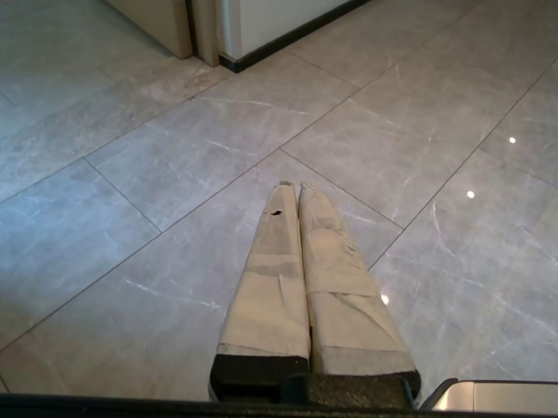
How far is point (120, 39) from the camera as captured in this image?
1484mm

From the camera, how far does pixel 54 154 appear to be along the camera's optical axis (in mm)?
1053

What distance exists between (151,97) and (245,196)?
544 mm

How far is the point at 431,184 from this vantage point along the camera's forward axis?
3.428ft

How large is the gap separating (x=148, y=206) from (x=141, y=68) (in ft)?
2.196

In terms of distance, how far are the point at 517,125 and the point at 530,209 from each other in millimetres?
363

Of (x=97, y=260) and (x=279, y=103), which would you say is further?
(x=279, y=103)

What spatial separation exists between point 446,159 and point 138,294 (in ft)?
2.968

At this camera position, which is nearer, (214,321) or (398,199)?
(214,321)

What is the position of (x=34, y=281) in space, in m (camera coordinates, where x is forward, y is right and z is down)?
(0.801, -0.543, 0.162)

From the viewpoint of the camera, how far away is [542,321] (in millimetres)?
807

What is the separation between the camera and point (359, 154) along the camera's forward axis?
1.106m

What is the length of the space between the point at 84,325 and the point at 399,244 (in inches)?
28.41

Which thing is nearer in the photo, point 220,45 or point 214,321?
point 214,321

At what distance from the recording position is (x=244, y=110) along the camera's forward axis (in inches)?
47.82

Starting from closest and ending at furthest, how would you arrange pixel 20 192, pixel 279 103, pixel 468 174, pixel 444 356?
pixel 444 356, pixel 20 192, pixel 468 174, pixel 279 103

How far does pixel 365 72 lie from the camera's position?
54.44 inches

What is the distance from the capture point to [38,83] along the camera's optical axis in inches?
50.25

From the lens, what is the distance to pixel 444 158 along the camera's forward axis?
1.111 metres

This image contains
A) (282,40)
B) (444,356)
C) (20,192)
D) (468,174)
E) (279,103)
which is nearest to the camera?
(444,356)

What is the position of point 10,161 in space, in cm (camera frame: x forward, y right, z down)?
(103.3, -76.6, -13.7)

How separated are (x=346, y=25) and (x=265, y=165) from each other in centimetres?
90.0

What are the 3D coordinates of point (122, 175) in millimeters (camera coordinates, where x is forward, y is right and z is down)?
(1012, -430, -91)
